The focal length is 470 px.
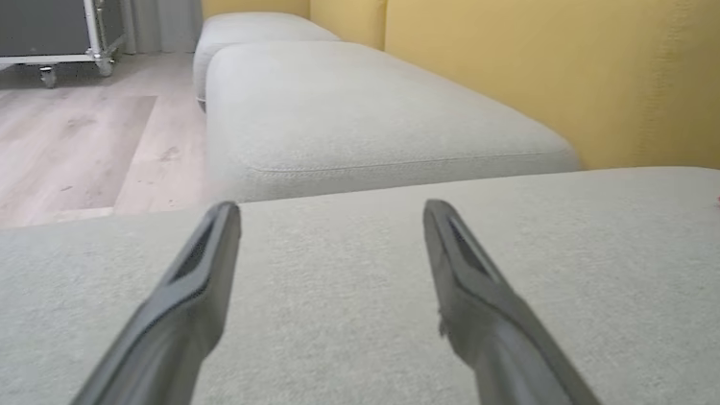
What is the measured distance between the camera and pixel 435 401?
0.737 ft

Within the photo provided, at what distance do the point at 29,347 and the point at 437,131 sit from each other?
1.884 feet

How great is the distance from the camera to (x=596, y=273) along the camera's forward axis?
32.7cm

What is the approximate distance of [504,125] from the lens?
76.9cm

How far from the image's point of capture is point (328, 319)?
26.9 cm

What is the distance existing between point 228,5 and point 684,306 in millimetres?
2695

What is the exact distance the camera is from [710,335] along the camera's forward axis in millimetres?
279

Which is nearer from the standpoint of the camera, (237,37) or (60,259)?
(60,259)

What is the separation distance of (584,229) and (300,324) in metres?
0.25

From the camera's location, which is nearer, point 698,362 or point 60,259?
point 698,362

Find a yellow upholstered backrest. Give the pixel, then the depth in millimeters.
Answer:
[599, 34], 748 millimeters

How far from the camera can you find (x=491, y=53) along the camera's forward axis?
3.346ft

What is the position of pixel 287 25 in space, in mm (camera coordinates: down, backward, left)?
(-781, -2008, 318)

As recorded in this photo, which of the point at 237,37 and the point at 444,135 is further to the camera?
the point at 237,37

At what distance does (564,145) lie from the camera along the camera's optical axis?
0.77m

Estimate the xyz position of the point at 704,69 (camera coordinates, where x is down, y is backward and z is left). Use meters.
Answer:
(-0.189, -0.671, -0.487)

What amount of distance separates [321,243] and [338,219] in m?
0.05

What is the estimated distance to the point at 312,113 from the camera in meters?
0.72
